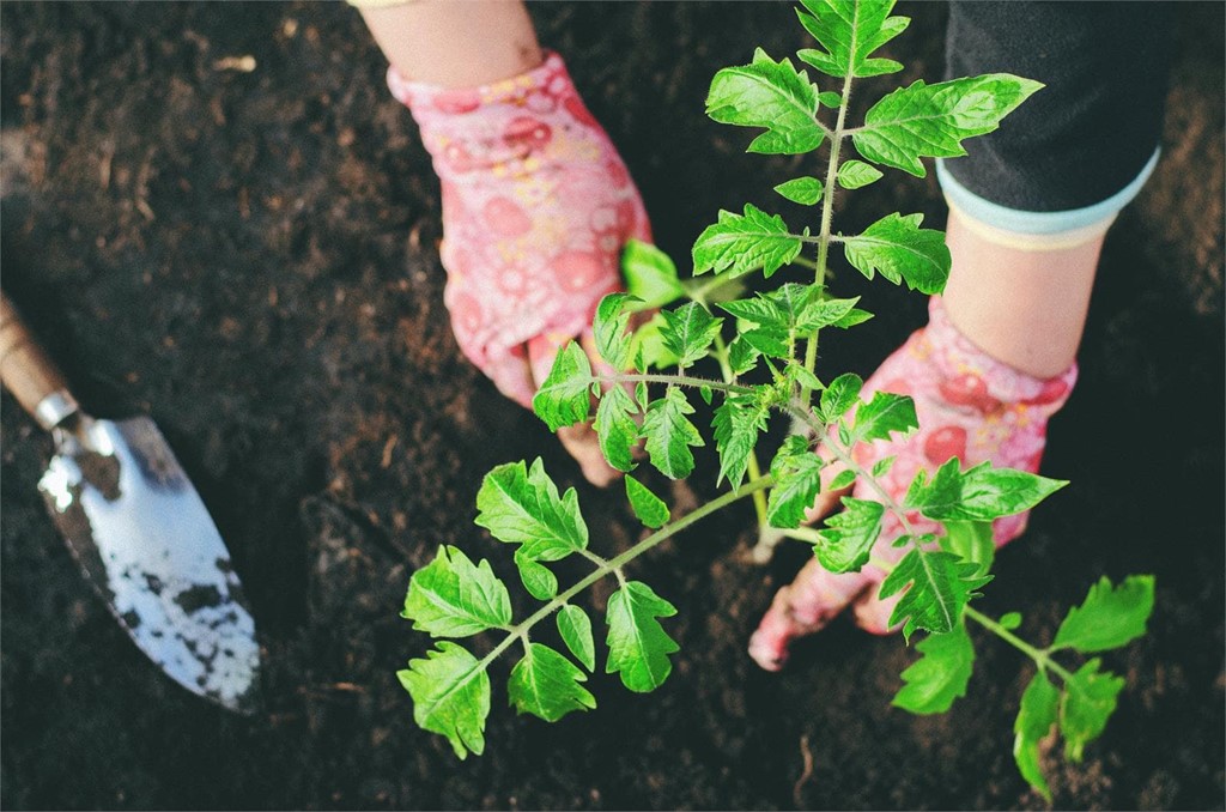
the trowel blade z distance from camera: 30.4 inches
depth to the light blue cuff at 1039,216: 25.5 inches
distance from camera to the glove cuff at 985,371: 27.4 inches
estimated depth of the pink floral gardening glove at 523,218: 29.6 inches
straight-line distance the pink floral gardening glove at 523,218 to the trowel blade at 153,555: 9.9 inches
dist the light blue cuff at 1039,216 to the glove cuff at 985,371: 3.2 inches
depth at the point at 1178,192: 31.4 inches
